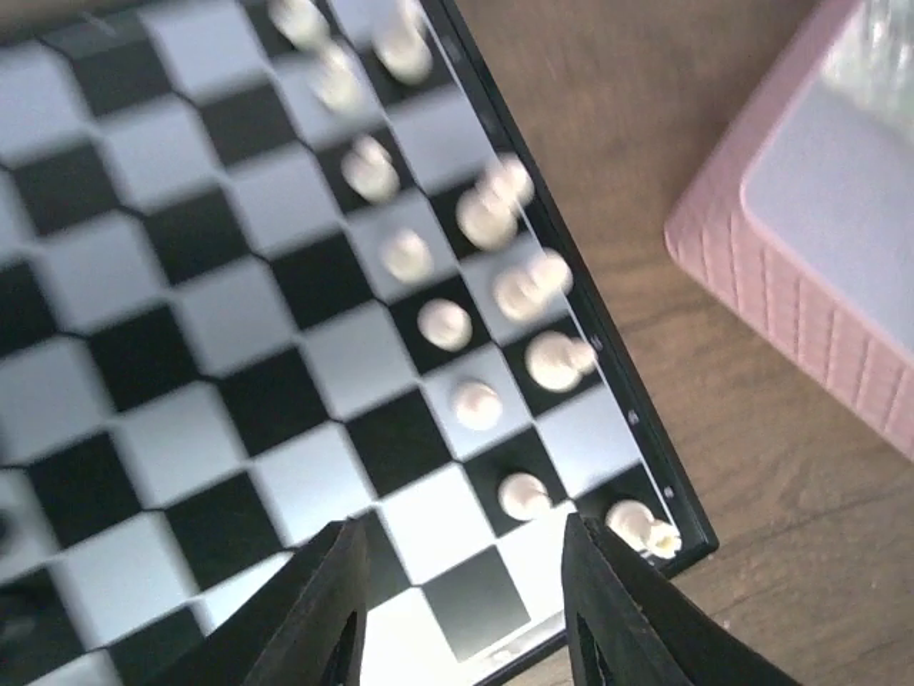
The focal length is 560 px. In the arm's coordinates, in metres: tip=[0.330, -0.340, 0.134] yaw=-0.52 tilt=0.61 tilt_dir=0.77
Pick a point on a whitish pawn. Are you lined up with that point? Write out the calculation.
Whitish pawn: at (312, 25)
Going straight down, the gripper lands at: (410, 490)
Offset right in the picture ≈ -0.038 m
Offset up in the picture ≈ 0.167 m
Picture right, in the arm's axes = (cos(yaw), sin(yaw)) = (cos(-0.52), sin(-0.52)) = (0.868, -0.497)
Picture up, in the arm's axes = (-sin(yaw), cos(yaw)) = (0.497, 0.868)
Move = offset right · picture right + offset up · picture up = -0.038 · (0.868, -0.497) + 0.167 · (0.497, 0.868) = (0.050, 0.164) m
Target = tip + move = (0.330, -0.340) + (0.050, 0.164) = (0.380, -0.176) m
Length of the move = √(0.050² + 0.164²) = 0.171 m
Lined up (within 0.02 m)? 0.171 ≥ 0.02, so no
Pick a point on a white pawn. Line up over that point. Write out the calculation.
White pawn: at (633, 522)
Going straight down, the gripper lands at: (410, 490)
Offset right in the picture ≈ 0.079 m
Offset up in the picture ≈ -0.013 m
Picture right, in the arm's axes = (cos(yaw), sin(yaw)) = (cos(-0.52), sin(-0.52)) = (0.868, -0.497)
Picture up, in the arm's axes = (-sin(yaw), cos(yaw)) = (0.497, 0.868)
Move = offset right · picture right + offset up · picture up = 0.079 · (0.868, -0.497) + (-0.013) · (0.497, 0.868) = (0.062, -0.051) m
Target = tip + move = (0.330, -0.340) + (0.062, -0.051) = (0.392, -0.391) m
Length of the move = √(0.062² + (-0.051)²) = 0.080 m
Lined up already (within 0.02 m)? 0.080 ≥ 0.02, so no
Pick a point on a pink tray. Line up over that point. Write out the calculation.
Pink tray: at (731, 253)
Going straight down, the gripper lands at: (410, 490)
Offset right in the picture ≈ 0.122 m
Offset up in the picture ≈ 0.087 m
Picture right, in the arm's axes = (cos(yaw), sin(yaw)) = (cos(-0.52), sin(-0.52)) = (0.868, -0.497)
Picture up, in the arm's axes = (-sin(yaw), cos(yaw)) = (0.497, 0.868)
Move = offset right · picture right + offset up · picture up = 0.122 · (0.868, -0.497) + 0.087 · (0.497, 0.868) = (0.149, 0.015) m
Target = tip + move = (0.330, -0.340) + (0.149, 0.015) = (0.479, -0.325) m
Length of the move = √(0.149² + 0.015²) = 0.150 m
Lined up already (within 0.02 m)? 0.150 ≥ 0.02, so no
